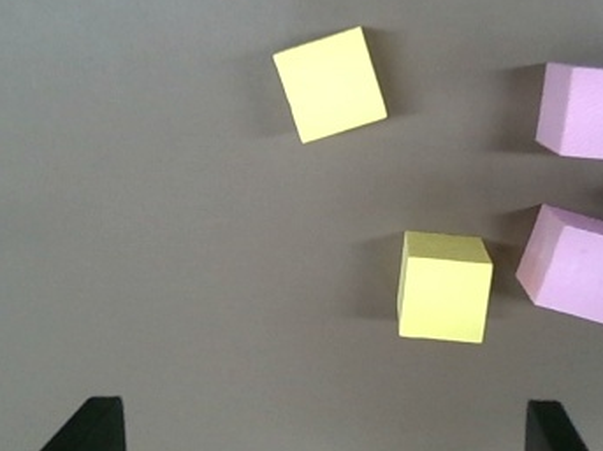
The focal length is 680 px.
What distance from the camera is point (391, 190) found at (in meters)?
0.528

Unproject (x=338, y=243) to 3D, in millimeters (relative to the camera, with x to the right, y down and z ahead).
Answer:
(30, 13, 544)

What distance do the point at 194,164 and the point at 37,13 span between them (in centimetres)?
15.8

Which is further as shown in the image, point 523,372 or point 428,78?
point 523,372

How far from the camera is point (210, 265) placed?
1.833ft

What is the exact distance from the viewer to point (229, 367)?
0.584m

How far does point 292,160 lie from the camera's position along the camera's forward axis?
0.527 m

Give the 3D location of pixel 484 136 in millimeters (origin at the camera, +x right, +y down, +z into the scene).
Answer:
(140, -69, 509)

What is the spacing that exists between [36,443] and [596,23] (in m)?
0.576

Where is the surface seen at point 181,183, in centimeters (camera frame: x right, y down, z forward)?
(-9.2, -3.4, 54.0)

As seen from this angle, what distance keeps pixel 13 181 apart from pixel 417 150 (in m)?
0.315

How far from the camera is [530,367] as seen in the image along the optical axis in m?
0.563

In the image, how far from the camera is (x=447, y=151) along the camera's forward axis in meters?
0.515

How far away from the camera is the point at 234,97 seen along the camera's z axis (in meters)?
0.516

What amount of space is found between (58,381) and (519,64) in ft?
1.497

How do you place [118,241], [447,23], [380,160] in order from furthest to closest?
1. [118,241]
2. [380,160]
3. [447,23]

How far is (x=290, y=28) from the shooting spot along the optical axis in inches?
19.59

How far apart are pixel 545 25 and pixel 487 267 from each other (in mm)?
184

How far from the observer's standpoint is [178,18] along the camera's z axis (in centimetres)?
50.2

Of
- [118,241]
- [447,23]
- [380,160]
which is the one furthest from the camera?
[118,241]

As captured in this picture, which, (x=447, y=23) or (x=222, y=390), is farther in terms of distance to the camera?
(x=222, y=390)

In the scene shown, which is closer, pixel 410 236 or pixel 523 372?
pixel 410 236

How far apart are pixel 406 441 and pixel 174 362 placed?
20.8 centimetres
